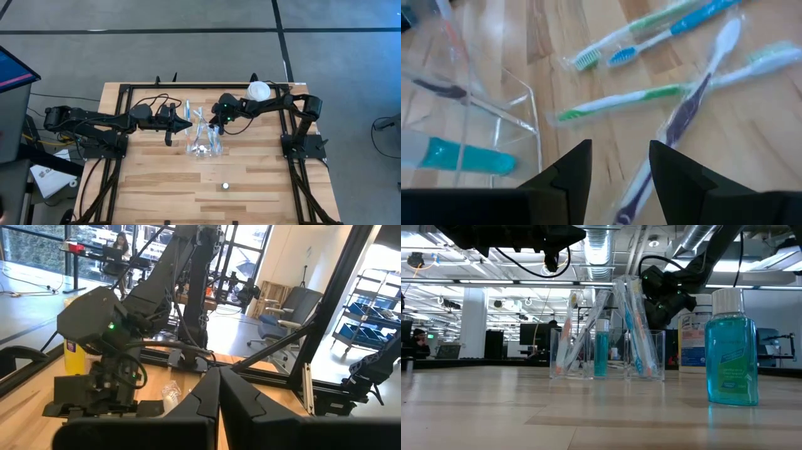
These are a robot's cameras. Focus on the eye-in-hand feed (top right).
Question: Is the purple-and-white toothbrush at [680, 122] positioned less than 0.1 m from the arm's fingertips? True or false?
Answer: True.

